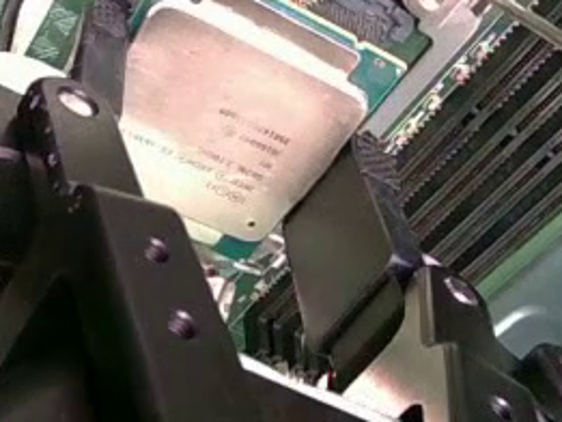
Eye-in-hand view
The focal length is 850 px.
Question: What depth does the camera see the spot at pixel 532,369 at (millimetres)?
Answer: 121

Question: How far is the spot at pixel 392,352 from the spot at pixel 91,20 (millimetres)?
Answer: 69

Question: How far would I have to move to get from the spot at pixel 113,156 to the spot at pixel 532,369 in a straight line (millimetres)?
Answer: 63

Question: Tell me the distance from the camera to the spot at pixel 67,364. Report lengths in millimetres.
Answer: 77

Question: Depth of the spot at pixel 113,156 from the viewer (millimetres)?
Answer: 104

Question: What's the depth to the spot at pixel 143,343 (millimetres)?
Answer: 74

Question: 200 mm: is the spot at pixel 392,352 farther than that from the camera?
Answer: No

